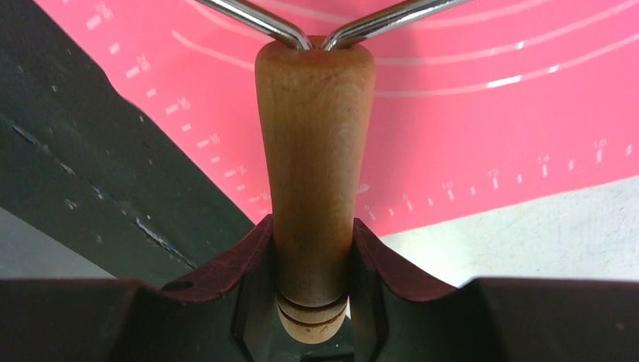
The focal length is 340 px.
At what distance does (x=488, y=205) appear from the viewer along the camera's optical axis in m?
0.158

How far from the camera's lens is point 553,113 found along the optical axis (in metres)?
0.122

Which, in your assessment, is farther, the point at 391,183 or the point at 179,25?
the point at 391,183

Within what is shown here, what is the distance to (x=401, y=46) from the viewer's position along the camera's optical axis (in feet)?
0.361

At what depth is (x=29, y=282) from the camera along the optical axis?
0.033 meters

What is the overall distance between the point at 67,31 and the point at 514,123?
6.55 inches

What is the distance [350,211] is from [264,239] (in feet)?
0.097

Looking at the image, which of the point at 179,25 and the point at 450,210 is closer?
the point at 179,25

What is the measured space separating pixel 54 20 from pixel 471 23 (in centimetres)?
14.0

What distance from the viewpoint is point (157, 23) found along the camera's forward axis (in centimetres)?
11.2

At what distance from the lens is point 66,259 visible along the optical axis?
0.752 feet

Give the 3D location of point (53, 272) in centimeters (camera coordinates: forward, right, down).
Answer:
(24.5, -19.6, 6.8)

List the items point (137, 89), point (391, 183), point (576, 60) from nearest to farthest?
1. point (576, 60)
2. point (137, 89)
3. point (391, 183)

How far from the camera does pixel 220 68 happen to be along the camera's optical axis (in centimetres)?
12.2

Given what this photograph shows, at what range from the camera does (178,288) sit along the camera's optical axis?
0.233ft

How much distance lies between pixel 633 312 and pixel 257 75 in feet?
0.272

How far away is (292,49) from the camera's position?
0.084m

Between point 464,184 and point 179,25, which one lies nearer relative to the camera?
point 179,25

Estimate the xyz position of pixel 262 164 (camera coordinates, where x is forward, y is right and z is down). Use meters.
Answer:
(0.154, -0.026, -0.008)

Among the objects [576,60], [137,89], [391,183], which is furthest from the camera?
[391,183]

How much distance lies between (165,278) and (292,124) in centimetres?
19.4

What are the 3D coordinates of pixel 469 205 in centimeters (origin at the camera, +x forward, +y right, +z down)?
(15.9, 7.1, 1.2)

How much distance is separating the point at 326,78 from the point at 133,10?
0.077m
